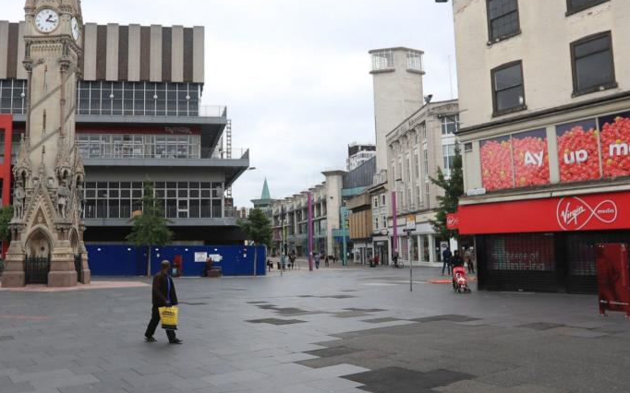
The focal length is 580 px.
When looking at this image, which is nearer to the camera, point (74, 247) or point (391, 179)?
point (74, 247)

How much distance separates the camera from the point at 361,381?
780 centimetres

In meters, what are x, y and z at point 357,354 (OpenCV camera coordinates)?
(0.63, 2.52, 9.61)

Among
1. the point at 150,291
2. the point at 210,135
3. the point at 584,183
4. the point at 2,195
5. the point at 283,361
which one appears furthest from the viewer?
the point at 210,135

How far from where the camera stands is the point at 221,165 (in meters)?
50.8

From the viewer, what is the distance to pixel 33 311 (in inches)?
660

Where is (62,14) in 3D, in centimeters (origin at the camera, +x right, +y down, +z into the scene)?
(-1387, -1002, 3014)

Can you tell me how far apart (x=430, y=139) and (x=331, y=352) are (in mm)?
46549

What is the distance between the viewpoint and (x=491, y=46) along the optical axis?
78.2 feet

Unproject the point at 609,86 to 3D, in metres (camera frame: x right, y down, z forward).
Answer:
(9.45, -3.64, 20.15)

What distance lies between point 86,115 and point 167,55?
9546 mm

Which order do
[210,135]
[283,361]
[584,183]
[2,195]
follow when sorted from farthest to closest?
[210,135]
[2,195]
[584,183]
[283,361]

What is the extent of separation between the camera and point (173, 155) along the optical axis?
51.8 m

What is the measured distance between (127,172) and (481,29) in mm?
34834

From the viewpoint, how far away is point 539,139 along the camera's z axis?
22.1 m

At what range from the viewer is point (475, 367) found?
8.58 m

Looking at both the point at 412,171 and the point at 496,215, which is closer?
the point at 496,215

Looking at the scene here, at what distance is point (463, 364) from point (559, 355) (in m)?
1.66

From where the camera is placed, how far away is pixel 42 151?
95.6ft

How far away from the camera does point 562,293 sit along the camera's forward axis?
21.0 metres

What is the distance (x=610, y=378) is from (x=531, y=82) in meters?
16.4

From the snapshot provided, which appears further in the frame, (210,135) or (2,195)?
(210,135)

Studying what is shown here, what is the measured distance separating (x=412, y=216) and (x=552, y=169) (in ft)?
124
